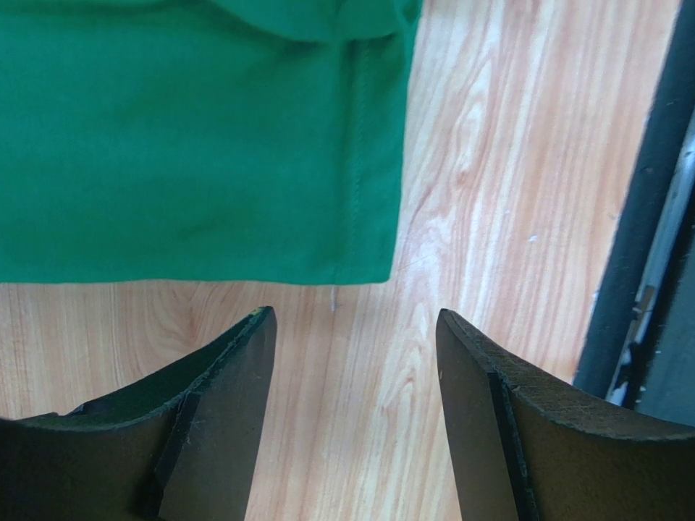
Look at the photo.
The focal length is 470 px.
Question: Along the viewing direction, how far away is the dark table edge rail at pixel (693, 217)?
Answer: 20.4 cm

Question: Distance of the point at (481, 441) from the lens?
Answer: 9.6 cm

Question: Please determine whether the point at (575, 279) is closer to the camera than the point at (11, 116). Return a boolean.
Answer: False

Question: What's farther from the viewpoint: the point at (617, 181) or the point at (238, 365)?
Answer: The point at (617, 181)

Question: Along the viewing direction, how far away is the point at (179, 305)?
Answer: 17.7 cm

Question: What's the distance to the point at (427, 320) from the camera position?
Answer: 19.6 cm

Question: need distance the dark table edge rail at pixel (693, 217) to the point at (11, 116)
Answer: 26.7 cm

